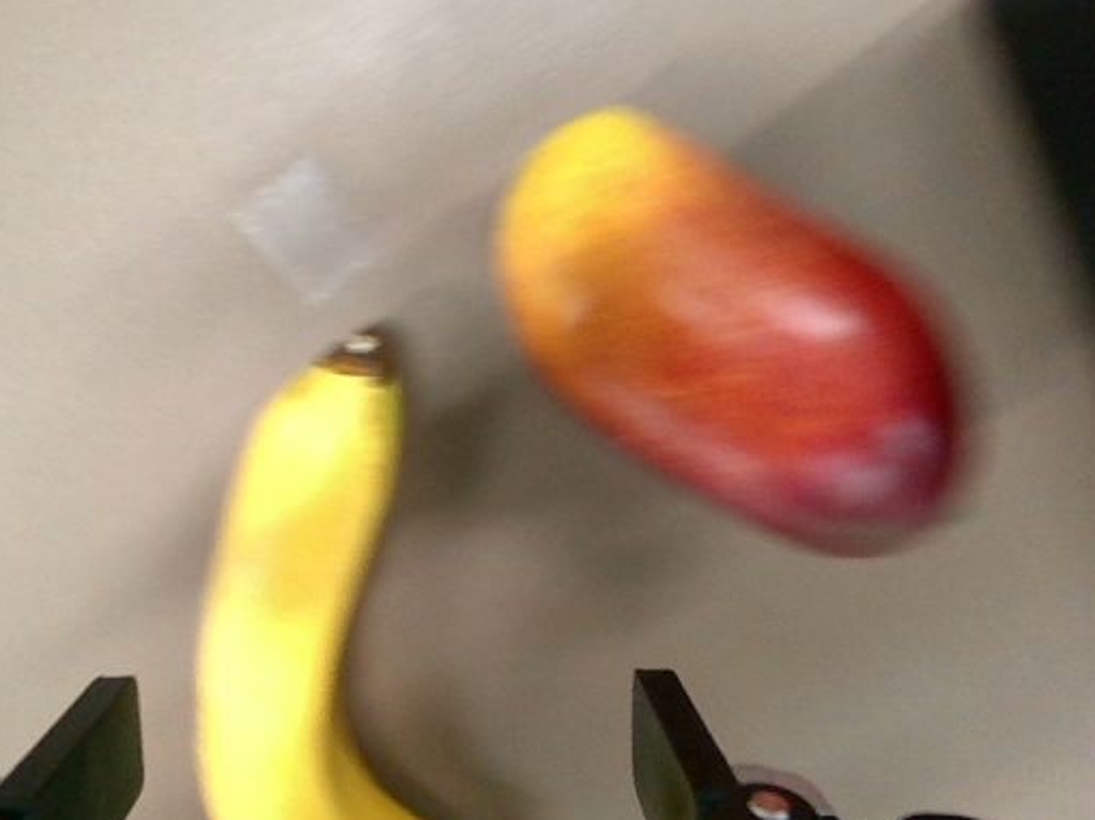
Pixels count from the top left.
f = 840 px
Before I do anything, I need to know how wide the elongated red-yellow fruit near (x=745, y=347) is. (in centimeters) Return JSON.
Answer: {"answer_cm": 5.8}
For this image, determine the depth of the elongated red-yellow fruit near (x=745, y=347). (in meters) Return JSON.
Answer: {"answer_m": 0.156}
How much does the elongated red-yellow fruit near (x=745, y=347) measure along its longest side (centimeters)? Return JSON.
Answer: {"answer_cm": 10.5}
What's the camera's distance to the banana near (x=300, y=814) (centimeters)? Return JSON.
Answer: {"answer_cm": 21.2}
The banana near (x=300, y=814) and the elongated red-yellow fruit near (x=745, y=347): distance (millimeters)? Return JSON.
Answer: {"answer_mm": 160}
